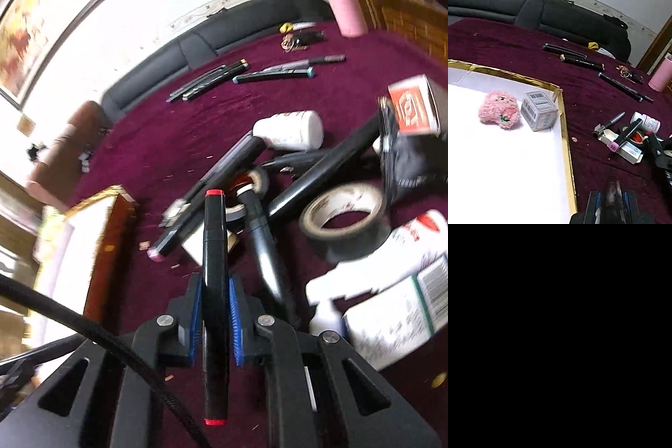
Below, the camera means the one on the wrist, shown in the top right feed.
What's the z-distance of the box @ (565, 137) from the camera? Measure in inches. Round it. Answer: Around 9 inches.
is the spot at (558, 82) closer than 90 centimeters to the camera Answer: Yes
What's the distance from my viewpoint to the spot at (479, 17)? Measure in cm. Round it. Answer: Roughly 123 centimeters.
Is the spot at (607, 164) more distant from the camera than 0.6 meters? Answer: No
